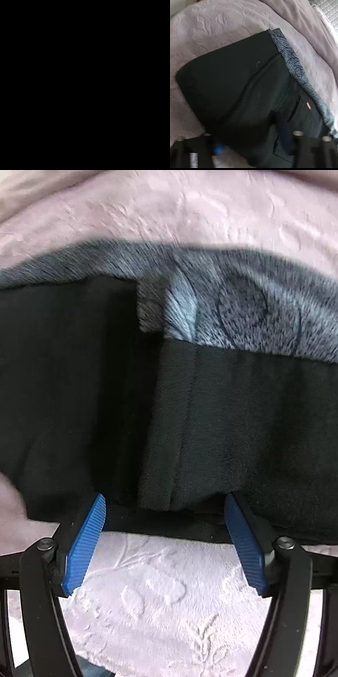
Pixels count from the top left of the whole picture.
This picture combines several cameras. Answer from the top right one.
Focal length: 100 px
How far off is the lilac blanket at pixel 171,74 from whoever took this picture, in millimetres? 87 millimetres
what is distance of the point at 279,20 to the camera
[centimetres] 22 centimetres
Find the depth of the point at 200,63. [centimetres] 10 centimetres
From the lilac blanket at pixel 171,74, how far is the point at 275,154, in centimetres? 17 centimetres
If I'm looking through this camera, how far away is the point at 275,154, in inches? 4 inches
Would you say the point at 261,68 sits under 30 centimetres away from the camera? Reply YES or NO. YES
